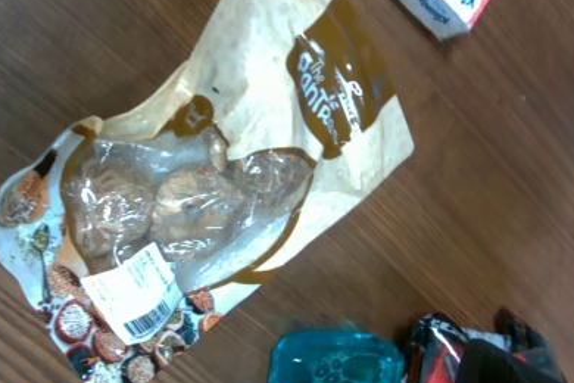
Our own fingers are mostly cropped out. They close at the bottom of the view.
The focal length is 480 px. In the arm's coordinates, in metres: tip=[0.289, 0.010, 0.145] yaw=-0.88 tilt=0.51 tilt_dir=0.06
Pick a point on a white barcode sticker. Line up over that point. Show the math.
White barcode sticker: at (136, 295)
Spot straight below the gripper: (130, 260)
Gap right in the image ≈ 0.004 m
Gap up in the image ≈ -0.017 m
Image right, in the arm's axes = (cos(yaw), sin(yaw)) = (cos(-0.88), sin(-0.88)) = (0.637, -0.771)
Image up, in the arm's axes = (-sin(yaw), cos(yaw)) = (0.771, 0.637)
Move = gap right · image right + gap up · image up = 0.004 · (0.637, -0.771) + (-0.017) · (0.771, 0.637) = (-0.011, -0.014) m
Goal = tip + move = (0.289, 0.010) + (-0.011, -0.014) = (0.278, -0.004) m
Length of the move = √((-0.011)² + (-0.014)²) = 0.018 m
Lined up before the move (within 0.02 m)? 0.018 < 0.02, so yes
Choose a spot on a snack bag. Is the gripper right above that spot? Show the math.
Snack bag: at (178, 195)
Spot straight below the gripper: (130, 260)
Gap right in the image ≈ 0.021 m
Gap up in the image ≈ 0.030 m
Image right, in the arm's axes = (cos(yaw), sin(yaw)) = (cos(-0.88), sin(-0.88)) = (0.637, -0.771)
Image up, in the arm's axes = (-sin(yaw), cos(yaw)) = (0.771, 0.637)
Move = gap right · image right + gap up · image up = 0.021 · (0.637, -0.771) + 0.030 · (0.771, 0.637) = (0.037, 0.003) m
Goal = tip + move = (0.289, 0.010) + (0.037, 0.003) = (0.326, 0.013) m
Length of the move = √(0.037² + 0.003²) = 0.037 m
Lined up (within 0.02 m)? 0.037 ≥ 0.02, so no
